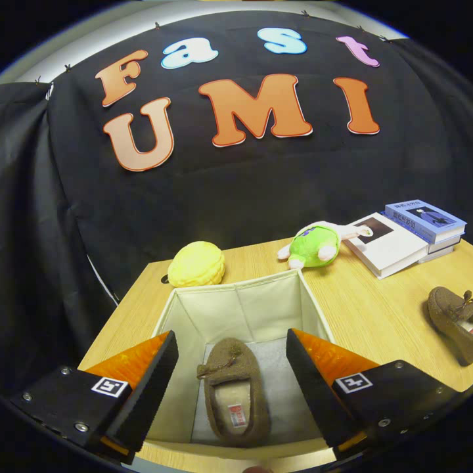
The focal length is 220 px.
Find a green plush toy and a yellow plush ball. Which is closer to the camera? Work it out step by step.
Green plush toy: at (318, 245), depth: about 45.7 cm
Yellow plush ball: at (196, 263), depth: about 51.6 cm
Compare the depths: 45.7 < 51.6
Closer: green plush toy
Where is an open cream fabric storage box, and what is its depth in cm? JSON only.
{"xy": [238, 305], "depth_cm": 31.4}
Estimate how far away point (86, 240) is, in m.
0.85
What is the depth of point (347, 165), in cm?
65.9
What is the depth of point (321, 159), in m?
0.66
